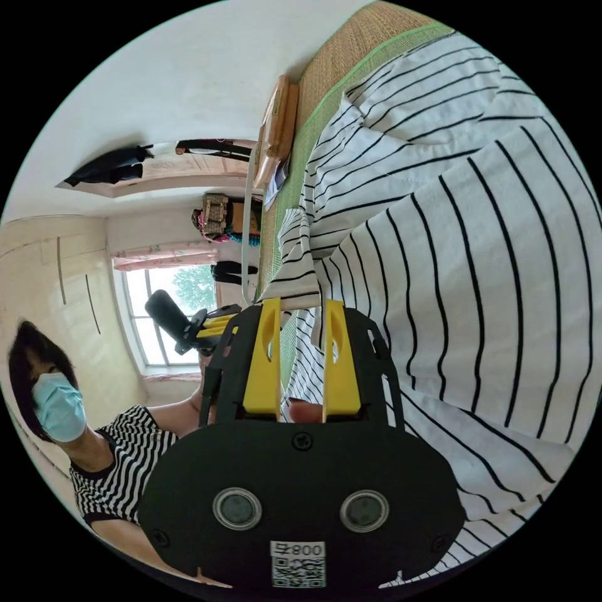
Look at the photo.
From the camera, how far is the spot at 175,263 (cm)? Approximately 266.7cm.
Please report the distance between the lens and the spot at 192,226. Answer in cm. Approximately 265.4cm.
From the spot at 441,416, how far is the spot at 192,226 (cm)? Approximately 367.4cm.
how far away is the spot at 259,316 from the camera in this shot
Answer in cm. Approximately 9.9cm.
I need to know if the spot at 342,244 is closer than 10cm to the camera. No.
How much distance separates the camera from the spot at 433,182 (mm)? Approximately 91mm.
